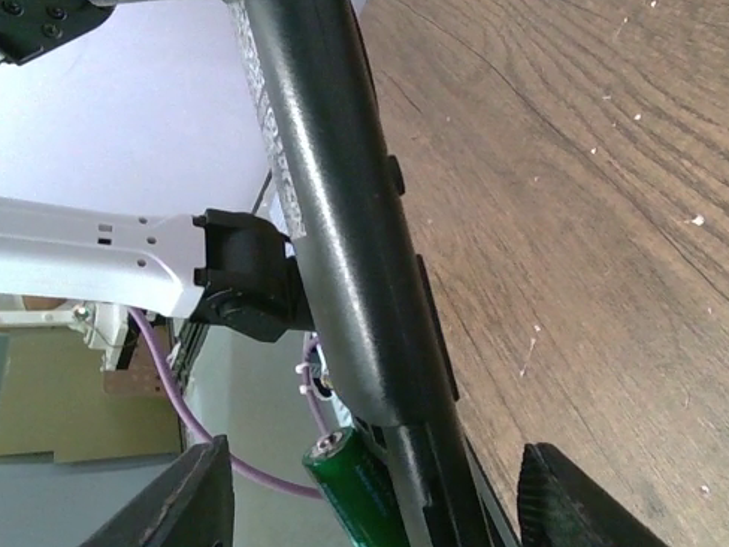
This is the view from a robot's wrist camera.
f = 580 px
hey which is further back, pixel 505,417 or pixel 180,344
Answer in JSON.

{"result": "pixel 180,344"}

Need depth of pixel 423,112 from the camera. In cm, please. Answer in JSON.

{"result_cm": 47.5}

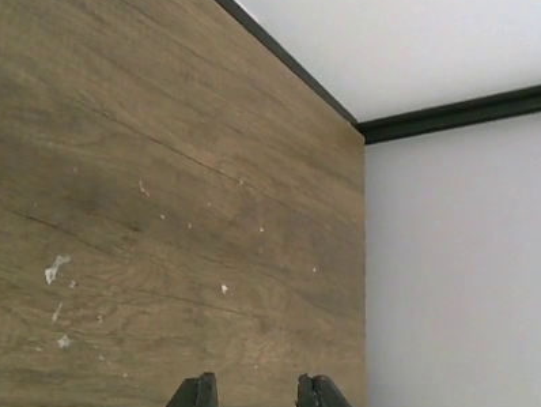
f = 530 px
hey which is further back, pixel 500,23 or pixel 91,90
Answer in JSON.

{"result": "pixel 500,23"}

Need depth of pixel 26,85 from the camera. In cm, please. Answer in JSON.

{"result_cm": 32.7}

